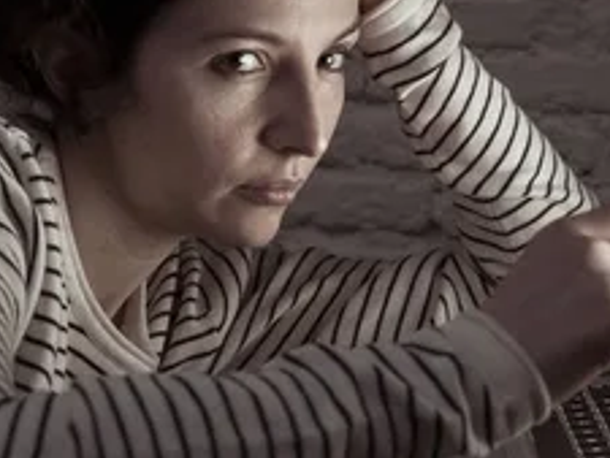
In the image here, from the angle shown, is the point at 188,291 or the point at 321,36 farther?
the point at 188,291

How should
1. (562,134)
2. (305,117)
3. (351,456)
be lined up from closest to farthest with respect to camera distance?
1. (351,456)
2. (305,117)
3. (562,134)

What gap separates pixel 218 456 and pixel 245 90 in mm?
366

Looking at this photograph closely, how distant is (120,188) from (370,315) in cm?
28

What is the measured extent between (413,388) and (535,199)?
63cm

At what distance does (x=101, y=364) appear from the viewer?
3.91 ft

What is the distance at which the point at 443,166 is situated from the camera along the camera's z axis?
1.45 metres

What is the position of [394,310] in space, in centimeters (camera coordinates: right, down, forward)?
(7, 7, 142)

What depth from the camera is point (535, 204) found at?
1.44 m

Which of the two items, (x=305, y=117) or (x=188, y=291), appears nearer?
(x=305, y=117)

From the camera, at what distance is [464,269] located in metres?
1.47

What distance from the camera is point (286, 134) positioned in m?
1.13

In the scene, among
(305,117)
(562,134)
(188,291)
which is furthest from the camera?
(562,134)

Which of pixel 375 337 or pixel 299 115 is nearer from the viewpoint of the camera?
pixel 299 115

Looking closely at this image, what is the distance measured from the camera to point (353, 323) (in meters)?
1.40

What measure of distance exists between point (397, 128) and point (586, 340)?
928 mm

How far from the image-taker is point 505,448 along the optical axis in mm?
1114

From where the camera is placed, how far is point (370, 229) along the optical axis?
1813 millimetres

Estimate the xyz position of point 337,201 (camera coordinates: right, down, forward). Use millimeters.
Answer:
(34, -28, 1813)

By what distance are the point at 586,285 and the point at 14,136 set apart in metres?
0.41

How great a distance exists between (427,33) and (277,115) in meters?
0.33

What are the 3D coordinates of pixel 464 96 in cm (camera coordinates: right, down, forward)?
(13, -11, 143)

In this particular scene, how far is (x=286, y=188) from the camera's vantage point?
1166 millimetres
